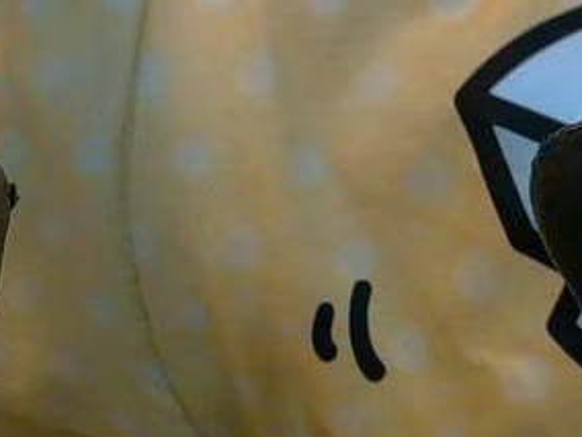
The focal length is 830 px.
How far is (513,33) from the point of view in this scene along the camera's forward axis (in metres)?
0.189

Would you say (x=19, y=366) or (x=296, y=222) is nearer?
(x=296, y=222)

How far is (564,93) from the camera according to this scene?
18.3cm

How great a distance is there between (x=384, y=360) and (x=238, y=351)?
36 mm

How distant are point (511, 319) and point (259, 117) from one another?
0.073 meters

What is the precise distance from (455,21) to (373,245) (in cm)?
5.5

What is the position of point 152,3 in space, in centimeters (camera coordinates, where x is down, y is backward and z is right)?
(-5.8, -21.6, -3.7)

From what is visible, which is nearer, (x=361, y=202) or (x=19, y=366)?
(x=361, y=202)

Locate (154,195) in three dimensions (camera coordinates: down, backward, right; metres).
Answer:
(-0.006, -0.210, -0.035)

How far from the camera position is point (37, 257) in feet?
0.749

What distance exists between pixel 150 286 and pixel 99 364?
0.032 metres

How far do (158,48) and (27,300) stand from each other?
0.081m

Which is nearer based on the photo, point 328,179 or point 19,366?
point 328,179

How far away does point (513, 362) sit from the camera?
18.7cm

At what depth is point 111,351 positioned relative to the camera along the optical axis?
22.6cm

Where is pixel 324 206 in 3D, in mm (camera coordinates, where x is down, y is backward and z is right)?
(-3, -197, 8)

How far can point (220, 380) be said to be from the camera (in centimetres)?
21.5

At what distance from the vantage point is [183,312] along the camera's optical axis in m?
0.212

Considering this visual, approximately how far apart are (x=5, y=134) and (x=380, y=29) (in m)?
0.111

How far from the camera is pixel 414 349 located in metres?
0.195

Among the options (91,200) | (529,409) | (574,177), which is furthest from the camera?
(91,200)

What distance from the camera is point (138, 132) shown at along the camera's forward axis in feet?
0.697

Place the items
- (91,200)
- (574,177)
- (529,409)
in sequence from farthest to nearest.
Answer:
(91,200) → (529,409) → (574,177)
